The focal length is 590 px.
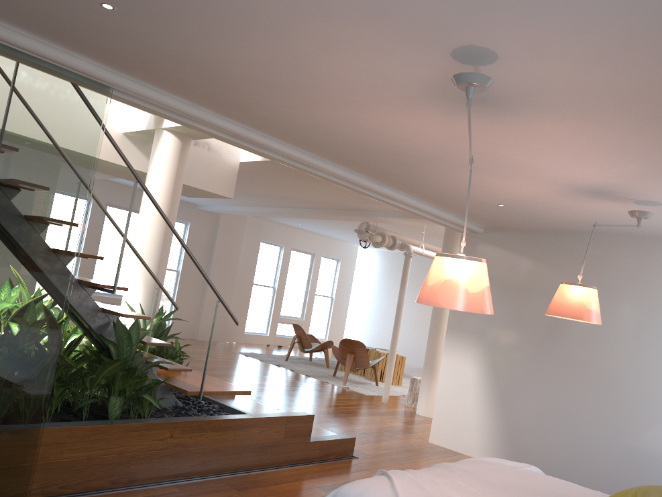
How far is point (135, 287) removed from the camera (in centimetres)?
524

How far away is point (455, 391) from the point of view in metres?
6.23

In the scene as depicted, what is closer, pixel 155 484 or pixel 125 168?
pixel 155 484

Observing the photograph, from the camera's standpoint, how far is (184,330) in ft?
39.8

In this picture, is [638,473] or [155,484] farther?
[638,473]

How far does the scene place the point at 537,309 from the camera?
228 inches

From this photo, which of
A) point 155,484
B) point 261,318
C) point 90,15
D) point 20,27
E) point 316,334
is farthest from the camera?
point 316,334

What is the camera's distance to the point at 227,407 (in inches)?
183

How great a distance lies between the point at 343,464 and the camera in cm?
491

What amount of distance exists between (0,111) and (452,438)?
5.07 meters

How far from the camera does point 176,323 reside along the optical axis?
12.0 m

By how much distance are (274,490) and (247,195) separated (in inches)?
242

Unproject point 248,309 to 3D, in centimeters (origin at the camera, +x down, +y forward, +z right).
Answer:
(138, 1334, -185)

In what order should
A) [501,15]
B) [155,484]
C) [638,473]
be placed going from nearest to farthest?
[501,15]
[155,484]
[638,473]

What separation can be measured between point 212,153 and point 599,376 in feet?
14.9

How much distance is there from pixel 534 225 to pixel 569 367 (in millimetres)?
1363

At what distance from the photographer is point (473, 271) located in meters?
2.61

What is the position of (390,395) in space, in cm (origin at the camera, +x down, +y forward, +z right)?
(227, 914, 91)

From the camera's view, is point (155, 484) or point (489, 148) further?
point (155, 484)

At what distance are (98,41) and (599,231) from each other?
4.48 m

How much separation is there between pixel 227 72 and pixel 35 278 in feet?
4.77

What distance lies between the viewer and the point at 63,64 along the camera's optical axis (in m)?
3.04

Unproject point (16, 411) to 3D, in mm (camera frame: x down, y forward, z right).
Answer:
(839, 3072, -1623)
